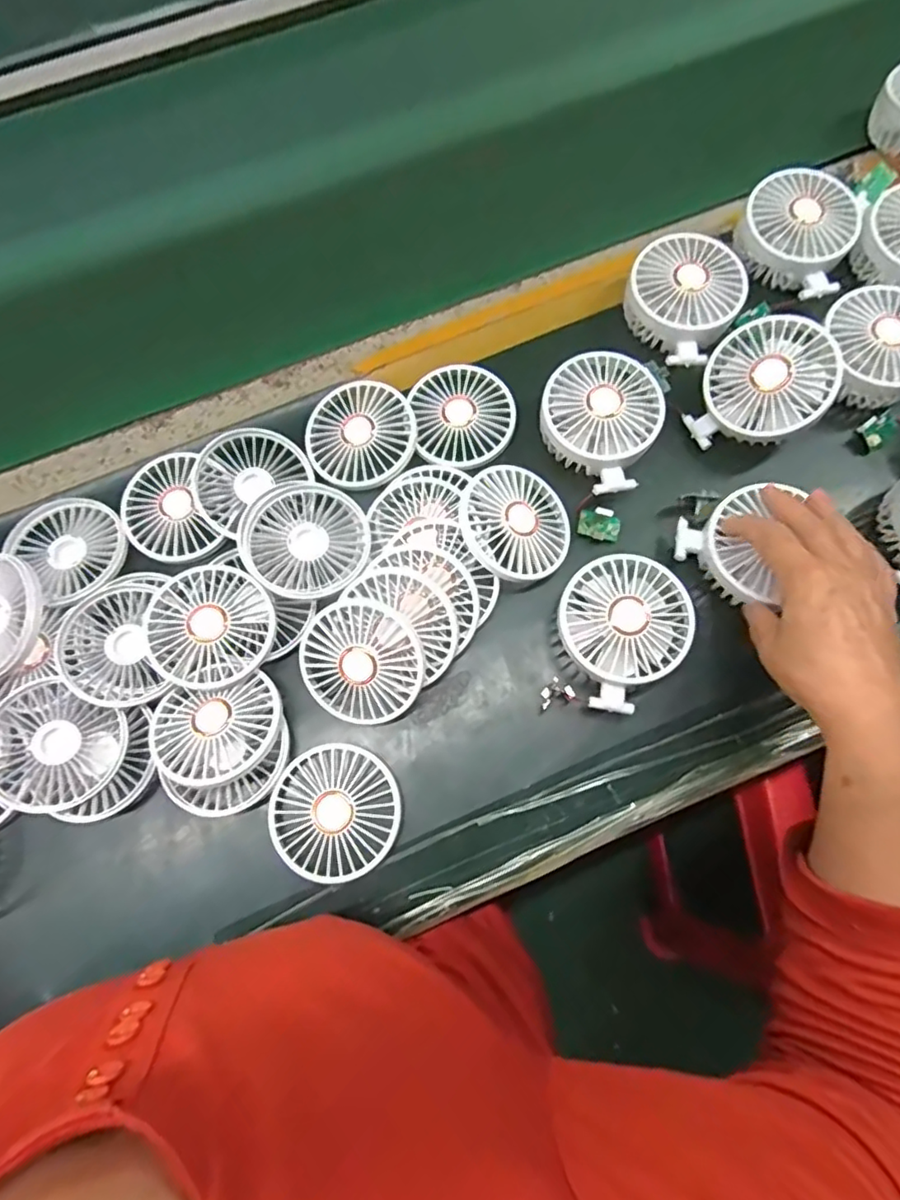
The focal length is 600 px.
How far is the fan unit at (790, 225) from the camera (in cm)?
49.4
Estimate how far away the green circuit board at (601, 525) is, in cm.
45.6
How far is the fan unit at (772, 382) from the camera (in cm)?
44.9
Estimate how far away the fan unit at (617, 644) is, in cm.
41.9
